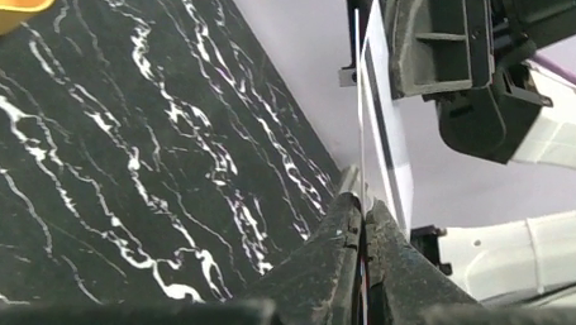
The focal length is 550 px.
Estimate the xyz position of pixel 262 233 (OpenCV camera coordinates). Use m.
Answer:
(-0.023, 0.070, 0.557)

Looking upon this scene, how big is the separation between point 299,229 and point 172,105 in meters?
0.201

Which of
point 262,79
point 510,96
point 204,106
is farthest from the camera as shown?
point 262,79

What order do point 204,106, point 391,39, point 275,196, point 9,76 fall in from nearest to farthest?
point 391,39 < point 9,76 < point 204,106 < point 275,196

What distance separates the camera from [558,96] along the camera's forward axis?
1.192 ft

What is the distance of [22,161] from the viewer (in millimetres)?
367

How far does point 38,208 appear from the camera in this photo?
36.3 centimetres

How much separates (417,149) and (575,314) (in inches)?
30.03

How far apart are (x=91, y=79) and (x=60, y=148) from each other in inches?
2.96

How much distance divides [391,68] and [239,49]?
503mm

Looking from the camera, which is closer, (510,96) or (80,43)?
(510,96)

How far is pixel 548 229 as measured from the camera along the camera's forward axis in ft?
1.536

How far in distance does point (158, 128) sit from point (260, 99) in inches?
7.93

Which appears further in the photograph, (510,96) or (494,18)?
(510,96)

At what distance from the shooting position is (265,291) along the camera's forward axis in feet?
0.278

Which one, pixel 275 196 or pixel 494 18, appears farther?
pixel 275 196

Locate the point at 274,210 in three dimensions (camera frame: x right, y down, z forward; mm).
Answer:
(-12, 51, 592)

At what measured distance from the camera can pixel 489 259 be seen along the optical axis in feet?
1.569

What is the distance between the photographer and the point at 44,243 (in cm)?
35.8

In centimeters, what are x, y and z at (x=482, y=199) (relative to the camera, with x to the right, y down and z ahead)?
(28.9, 5.5, 78.1)

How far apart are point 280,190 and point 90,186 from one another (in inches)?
9.98

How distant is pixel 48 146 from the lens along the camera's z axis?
1.276 feet

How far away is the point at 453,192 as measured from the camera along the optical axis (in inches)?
31.13
